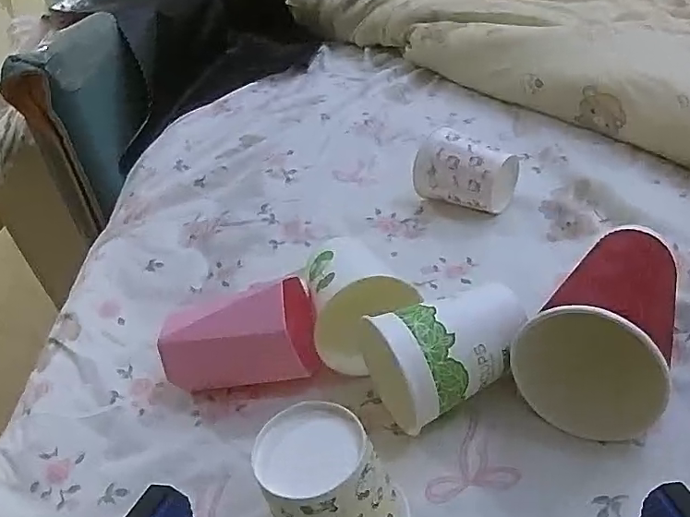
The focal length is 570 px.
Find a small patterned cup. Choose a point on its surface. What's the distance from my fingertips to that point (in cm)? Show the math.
Where the fingertips would meet: pixel (420, 487), depth: about 12.9 cm
Small patterned cup: pixel (466, 171), depth: about 45.4 cm
Forward = object depth - fingertip depth = 45.4 - 12.9 = 32.5 cm
Right of the fingertips: about 4.1 cm
Down from the fingertips: about -16.7 cm
Total distance = sqrt(forward^2 + right^2 + down^2) = sqrt(32.5^2 + 4.1^2 + (-16.7)^2) = 36.8 cm
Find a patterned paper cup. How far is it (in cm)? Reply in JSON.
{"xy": [331, 496], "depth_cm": 22.9}
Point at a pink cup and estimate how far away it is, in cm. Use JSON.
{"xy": [239, 337], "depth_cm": 33.1}
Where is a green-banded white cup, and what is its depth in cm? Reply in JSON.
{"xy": [444, 352], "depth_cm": 29.5}
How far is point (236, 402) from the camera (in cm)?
36.0
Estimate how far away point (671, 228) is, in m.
0.402
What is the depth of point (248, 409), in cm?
35.4
